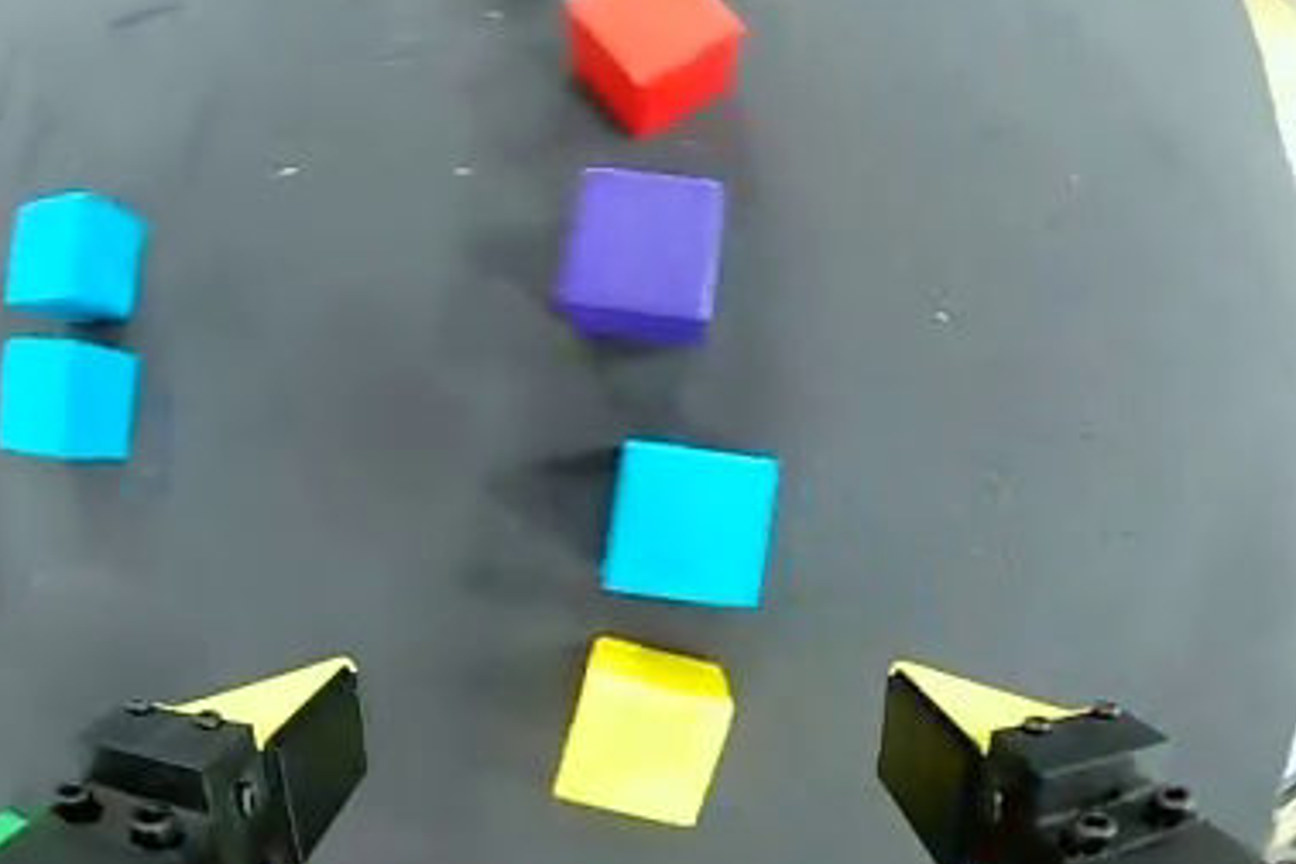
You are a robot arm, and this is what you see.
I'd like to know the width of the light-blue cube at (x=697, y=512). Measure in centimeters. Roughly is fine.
Roughly 3 centimeters.

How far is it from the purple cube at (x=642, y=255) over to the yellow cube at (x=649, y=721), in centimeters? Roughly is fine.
Roughly 9 centimeters.

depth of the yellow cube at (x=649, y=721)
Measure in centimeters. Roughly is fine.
Roughly 13 centimeters.

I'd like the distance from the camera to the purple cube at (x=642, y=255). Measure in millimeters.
Roughly 142 millimeters.

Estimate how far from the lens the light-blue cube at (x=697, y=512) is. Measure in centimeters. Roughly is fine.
Roughly 14 centimeters.

